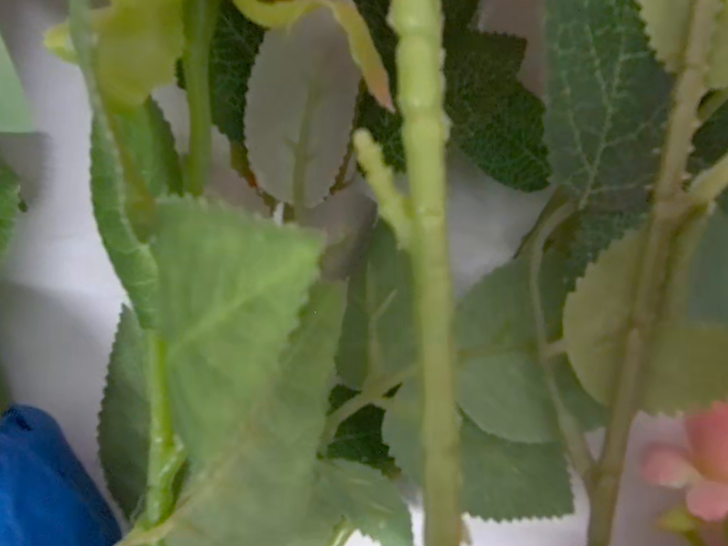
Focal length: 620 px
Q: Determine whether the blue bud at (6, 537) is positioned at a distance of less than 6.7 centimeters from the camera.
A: No.
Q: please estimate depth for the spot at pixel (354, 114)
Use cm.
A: From where the picture was taken, the spot at pixel (354, 114) is about 11.9 centimeters away.
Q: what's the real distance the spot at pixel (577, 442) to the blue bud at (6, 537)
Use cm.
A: The real-world distance between the spot at pixel (577, 442) and the blue bud at (6, 537) is approximately 10.4 centimeters.
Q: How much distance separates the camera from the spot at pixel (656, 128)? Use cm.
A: The camera is separated from the spot at pixel (656, 128) by 9.8 centimeters.
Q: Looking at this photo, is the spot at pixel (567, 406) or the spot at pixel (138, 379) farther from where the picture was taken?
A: Of the spot at pixel (567, 406) and the spot at pixel (138, 379), the one farther from the camera is the spot at pixel (138, 379).
